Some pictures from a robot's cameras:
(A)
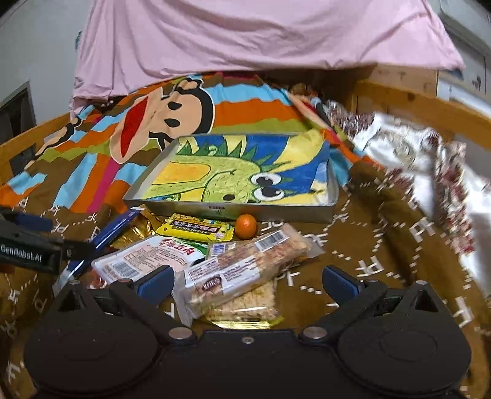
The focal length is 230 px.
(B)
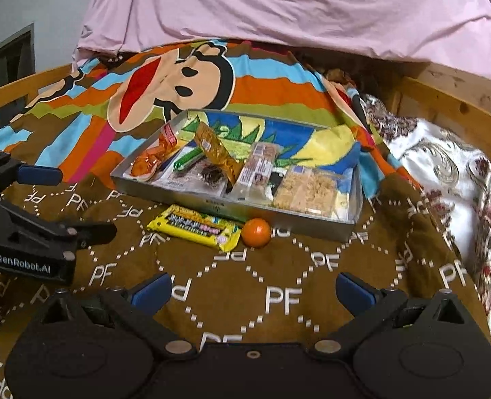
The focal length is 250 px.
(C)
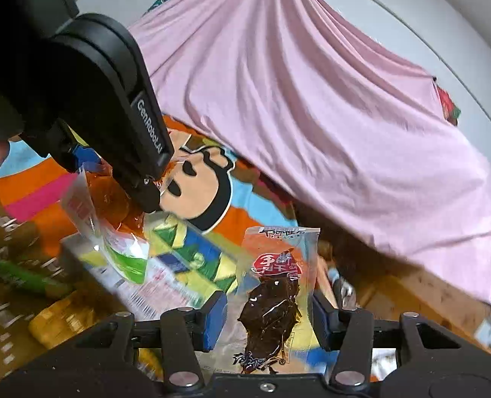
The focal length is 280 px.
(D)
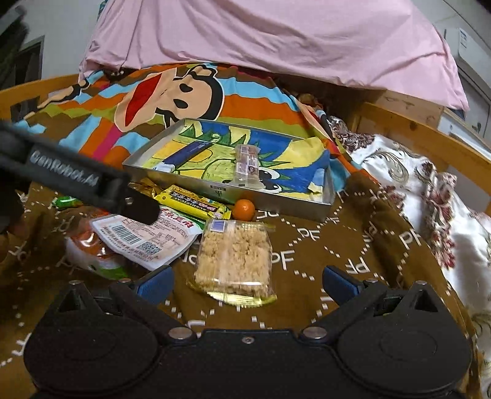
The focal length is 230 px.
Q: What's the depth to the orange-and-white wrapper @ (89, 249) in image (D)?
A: 8.0 inches.
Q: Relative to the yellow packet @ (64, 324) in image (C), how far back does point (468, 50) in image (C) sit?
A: 34.7 inches.
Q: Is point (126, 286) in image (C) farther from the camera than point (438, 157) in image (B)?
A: No.
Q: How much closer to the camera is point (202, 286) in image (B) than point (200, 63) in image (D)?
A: 17.1 inches.
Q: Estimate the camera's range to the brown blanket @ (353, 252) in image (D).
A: 10.9 inches.
